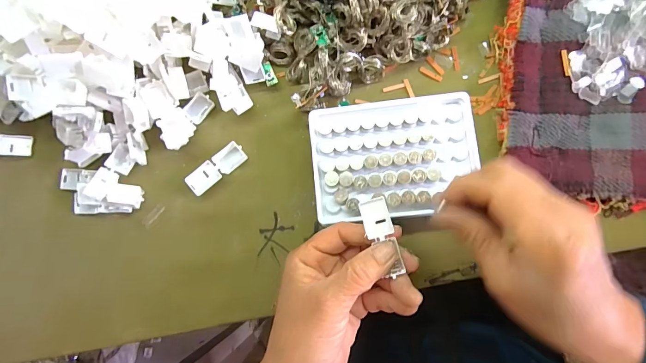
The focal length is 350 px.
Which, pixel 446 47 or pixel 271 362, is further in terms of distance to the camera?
pixel 446 47

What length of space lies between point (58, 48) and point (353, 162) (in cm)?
25.8

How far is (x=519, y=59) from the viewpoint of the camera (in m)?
0.29

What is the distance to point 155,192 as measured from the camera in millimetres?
324

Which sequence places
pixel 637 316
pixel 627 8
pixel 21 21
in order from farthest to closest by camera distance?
1. pixel 627 8
2. pixel 21 21
3. pixel 637 316

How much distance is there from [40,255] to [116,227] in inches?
3.07

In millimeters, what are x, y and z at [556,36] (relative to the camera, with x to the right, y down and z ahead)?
(192, -119, 288)

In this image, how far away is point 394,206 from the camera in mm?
270

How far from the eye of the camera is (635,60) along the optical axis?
27.9 centimetres

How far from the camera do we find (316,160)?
0.28 m

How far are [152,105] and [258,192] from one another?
0.384 feet

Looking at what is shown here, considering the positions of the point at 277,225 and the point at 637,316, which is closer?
the point at 637,316

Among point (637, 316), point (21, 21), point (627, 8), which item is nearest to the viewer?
point (637, 316)

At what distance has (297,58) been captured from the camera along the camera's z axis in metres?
0.32

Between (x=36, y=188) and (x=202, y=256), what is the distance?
17.2 centimetres

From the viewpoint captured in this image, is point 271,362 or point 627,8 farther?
point 627,8

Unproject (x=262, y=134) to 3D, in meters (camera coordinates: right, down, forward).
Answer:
(-0.056, -0.044, 0.324)

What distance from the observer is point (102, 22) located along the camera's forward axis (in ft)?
0.85

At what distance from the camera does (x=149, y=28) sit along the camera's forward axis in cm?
28.8

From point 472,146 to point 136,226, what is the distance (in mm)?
300

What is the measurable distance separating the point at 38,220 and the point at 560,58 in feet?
1.58

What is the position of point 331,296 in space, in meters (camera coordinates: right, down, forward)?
(0.005, 0.074, 0.225)

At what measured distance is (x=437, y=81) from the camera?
0.31 m
